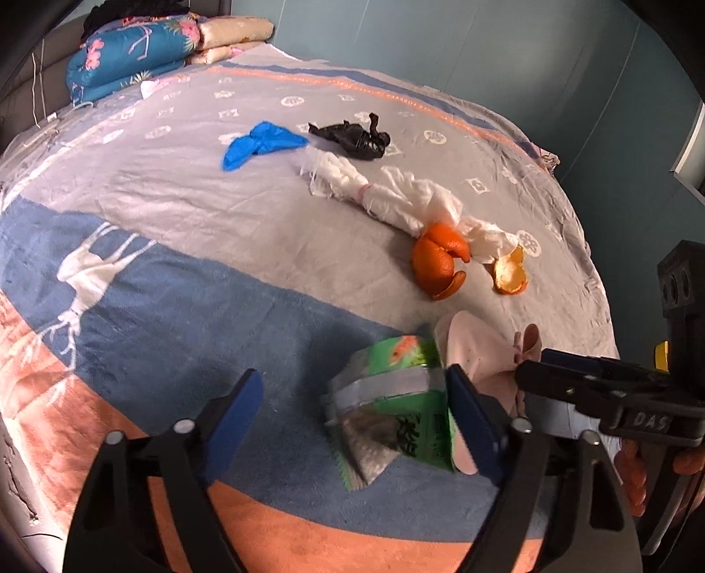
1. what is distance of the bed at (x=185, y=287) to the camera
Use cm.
Somewhere near 16.5 centimetres.
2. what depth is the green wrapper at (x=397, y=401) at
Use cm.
It's roughly 10.6 centimetres from the lens.
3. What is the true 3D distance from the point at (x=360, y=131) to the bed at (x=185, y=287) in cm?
I'd say 28.7 centimetres.
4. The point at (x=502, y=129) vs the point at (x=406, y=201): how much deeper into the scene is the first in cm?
Something like 36.2 centimetres.
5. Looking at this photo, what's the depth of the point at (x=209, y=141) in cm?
29.8 centimetres from the camera.
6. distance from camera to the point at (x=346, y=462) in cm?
About 12.2 centimetres.
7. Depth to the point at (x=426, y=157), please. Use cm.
37.7 centimetres.
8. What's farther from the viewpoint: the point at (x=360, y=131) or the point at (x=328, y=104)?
The point at (x=328, y=104), I'd say.
